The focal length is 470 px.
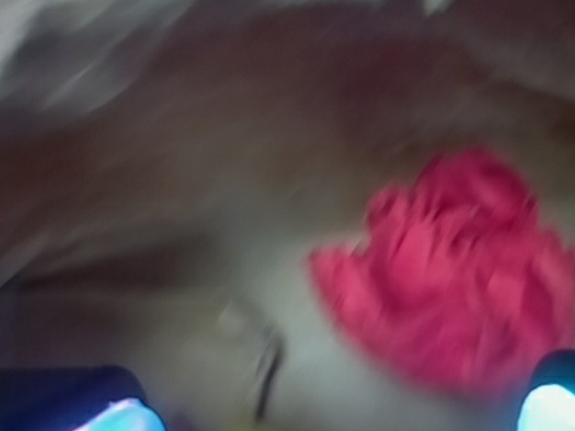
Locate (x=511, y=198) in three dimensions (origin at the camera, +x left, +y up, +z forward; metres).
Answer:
(-0.052, 0.004, 0.106)

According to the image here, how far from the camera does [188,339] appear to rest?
0.140m

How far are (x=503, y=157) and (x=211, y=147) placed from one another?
80mm

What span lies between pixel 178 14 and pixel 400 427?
113 mm

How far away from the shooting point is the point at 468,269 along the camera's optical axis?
0.304ft

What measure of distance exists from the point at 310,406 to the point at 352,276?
0.053 metres

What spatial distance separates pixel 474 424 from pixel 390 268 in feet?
0.193

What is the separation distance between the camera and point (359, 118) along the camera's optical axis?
0.404ft

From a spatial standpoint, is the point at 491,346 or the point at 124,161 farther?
the point at 124,161

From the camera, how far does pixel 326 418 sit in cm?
12.8

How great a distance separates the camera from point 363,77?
4.44 inches

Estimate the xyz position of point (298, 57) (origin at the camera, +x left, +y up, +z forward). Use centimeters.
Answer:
(-0.2, 3.5, 10.6)

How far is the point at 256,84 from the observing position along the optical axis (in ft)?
0.368

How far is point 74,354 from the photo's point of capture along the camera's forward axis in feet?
0.482

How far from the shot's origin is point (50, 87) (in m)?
0.065

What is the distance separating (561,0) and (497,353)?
6.6cm

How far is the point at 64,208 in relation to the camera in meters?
0.134

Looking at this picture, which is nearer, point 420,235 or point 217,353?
point 420,235

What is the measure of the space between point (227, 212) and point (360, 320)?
0.209ft

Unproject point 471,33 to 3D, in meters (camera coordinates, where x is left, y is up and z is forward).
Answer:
(-0.037, 0.037, 0.092)

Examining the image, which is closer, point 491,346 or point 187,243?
point 491,346
